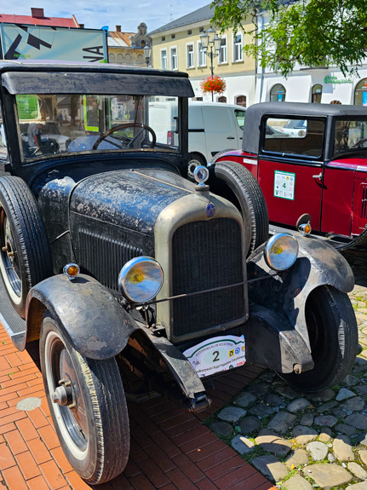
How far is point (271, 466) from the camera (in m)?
2.609
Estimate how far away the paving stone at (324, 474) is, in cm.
255.3
